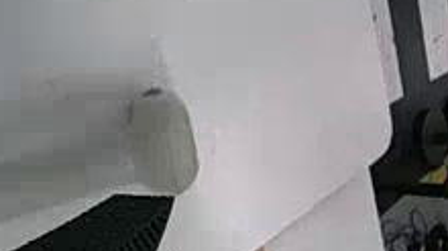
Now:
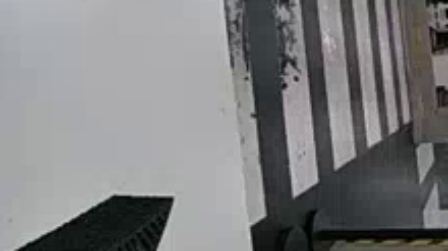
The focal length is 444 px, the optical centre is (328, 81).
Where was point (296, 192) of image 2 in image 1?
[433, 76]
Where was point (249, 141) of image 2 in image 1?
[381, 20]
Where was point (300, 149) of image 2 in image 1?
[436, 33]
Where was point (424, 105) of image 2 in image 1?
out of view
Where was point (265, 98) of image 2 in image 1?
out of view
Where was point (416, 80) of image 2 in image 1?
out of view
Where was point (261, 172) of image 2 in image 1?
[396, 52]
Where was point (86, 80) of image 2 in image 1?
out of view
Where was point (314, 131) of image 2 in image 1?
out of view
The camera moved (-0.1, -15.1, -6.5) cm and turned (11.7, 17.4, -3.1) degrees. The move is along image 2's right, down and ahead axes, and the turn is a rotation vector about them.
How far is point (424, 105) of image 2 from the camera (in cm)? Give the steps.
In image 1: out of view, so can't triangulate
Depth ≈ 699.5 cm
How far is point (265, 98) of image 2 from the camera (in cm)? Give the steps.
In image 1: out of view, so can't triangulate
Depth ≈ 233.3 cm
